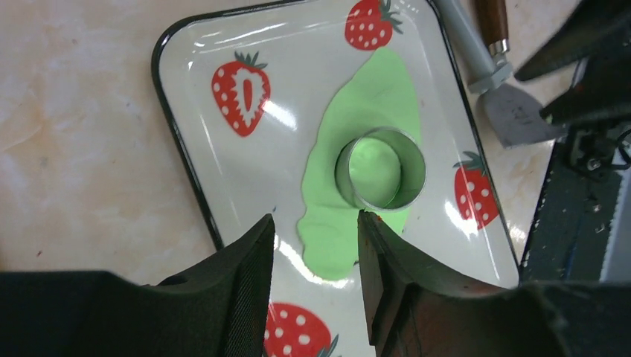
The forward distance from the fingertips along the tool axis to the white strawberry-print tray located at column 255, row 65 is 0.16 m.
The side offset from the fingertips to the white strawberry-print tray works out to 0.05 m left.
